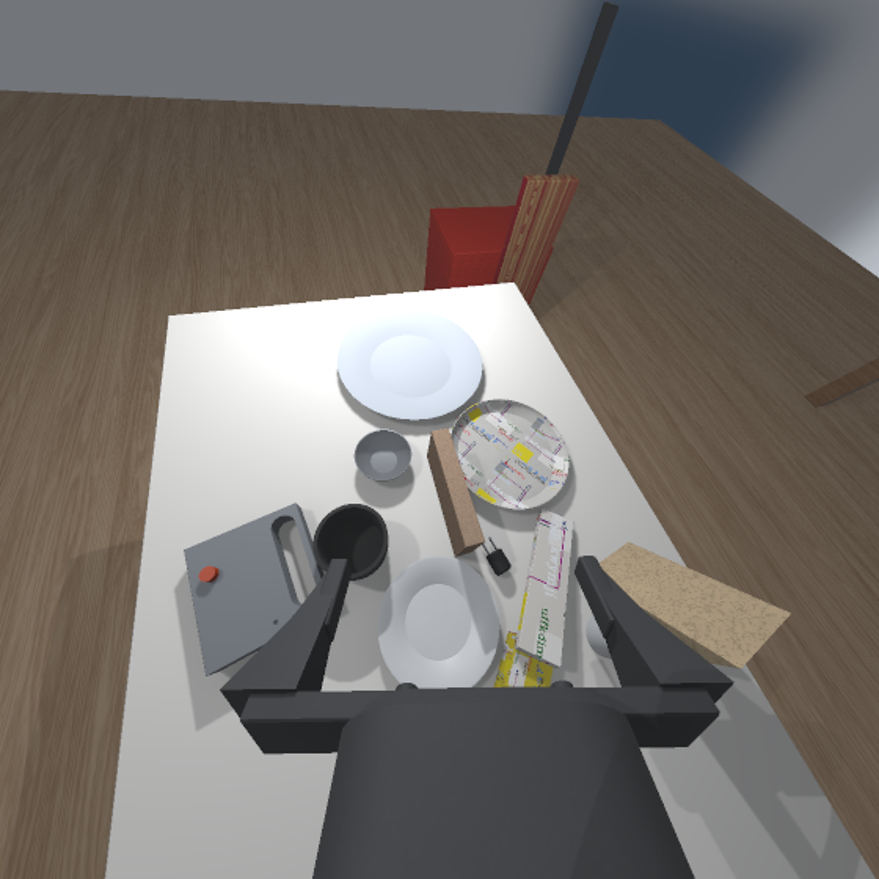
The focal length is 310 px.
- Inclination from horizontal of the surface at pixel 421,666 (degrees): 26
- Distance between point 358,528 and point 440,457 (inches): 5.8
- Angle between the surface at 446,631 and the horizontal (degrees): 0
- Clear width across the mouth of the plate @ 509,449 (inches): 7.4
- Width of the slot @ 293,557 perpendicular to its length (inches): 1.1
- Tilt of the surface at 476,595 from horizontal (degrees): 23
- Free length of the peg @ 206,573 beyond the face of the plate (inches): 0.4
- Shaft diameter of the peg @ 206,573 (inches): 0.6
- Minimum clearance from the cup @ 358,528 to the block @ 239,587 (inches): 0.3
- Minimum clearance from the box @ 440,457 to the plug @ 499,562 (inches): 0.6
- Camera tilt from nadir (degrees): 29
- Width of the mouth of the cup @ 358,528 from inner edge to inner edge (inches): 3.0
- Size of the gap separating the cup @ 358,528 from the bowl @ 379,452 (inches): 1.8
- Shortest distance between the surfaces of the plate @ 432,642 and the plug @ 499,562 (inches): 0.7
